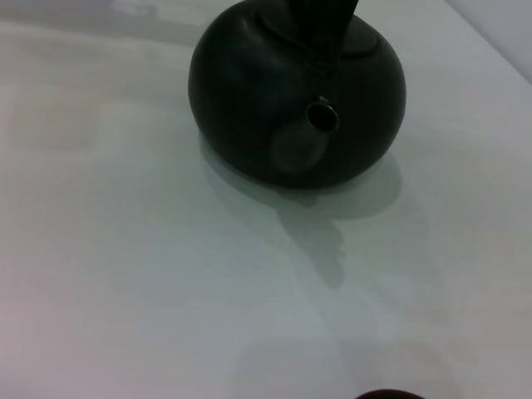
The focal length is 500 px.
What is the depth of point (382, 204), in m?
0.309
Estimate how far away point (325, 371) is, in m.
0.214
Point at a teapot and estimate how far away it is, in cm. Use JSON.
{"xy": [250, 92], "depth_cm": 25.6}
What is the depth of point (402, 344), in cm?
23.3
